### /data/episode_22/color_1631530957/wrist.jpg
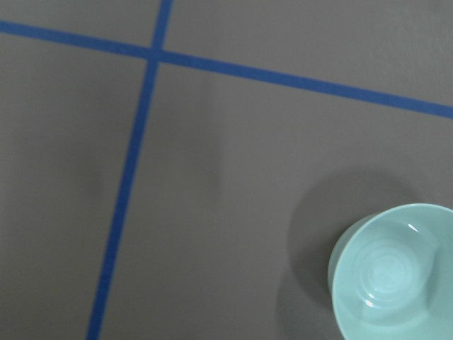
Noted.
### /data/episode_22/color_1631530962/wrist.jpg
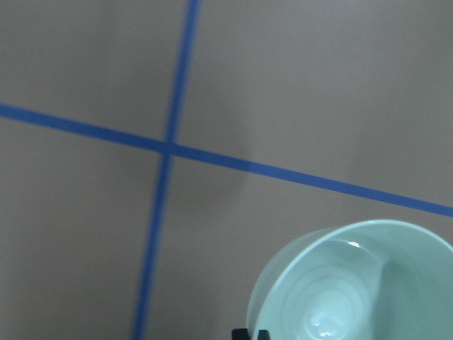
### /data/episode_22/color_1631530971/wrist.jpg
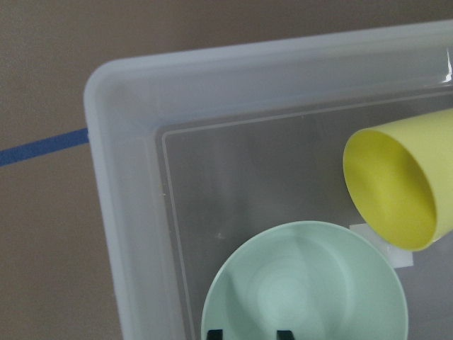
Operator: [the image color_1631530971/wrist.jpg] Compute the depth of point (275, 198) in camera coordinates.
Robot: The depth is 0.232 meters.
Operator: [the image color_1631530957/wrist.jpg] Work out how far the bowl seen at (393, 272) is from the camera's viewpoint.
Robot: Roughly 0.257 meters from the viewpoint.
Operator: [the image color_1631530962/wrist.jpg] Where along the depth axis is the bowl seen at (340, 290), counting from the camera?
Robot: That's 0.205 meters.
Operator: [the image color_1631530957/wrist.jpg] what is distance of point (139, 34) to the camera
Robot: Close to 0.265 meters.
